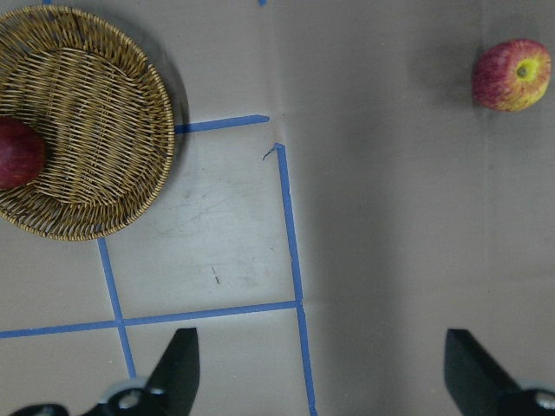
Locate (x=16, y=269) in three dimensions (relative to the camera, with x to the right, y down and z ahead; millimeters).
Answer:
(-346, 80, 520)

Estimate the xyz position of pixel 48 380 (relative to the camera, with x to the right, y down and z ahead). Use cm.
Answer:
(-33.0, 24.1, 56.1)

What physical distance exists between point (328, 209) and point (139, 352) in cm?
32.1

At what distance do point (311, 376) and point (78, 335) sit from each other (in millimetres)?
320

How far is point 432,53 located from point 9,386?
70.4 cm

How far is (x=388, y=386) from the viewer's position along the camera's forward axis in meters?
0.556

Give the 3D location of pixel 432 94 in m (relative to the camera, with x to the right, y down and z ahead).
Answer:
(0.167, -0.128, 0.459)

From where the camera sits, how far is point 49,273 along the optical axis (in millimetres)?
521

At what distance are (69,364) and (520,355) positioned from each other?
61.2 cm

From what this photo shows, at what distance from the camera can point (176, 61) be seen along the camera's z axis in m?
0.454

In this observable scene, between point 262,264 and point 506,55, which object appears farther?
point 262,264

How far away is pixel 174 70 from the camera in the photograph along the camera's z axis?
17.96 inches

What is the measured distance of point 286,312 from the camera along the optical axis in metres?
0.530

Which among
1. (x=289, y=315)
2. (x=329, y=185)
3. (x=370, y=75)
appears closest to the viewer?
(x=370, y=75)

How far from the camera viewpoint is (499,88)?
41.1 centimetres

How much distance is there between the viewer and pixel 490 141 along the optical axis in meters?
0.472

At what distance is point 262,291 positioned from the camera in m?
0.523

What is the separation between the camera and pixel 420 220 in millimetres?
496

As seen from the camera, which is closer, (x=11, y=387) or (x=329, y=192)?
(x=329, y=192)

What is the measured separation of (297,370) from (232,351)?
92 mm

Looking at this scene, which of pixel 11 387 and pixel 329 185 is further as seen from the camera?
pixel 11 387

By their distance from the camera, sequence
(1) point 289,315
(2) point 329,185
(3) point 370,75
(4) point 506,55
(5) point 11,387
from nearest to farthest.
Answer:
(4) point 506,55 < (3) point 370,75 < (2) point 329,185 < (1) point 289,315 < (5) point 11,387

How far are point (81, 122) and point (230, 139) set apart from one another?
0.563ft
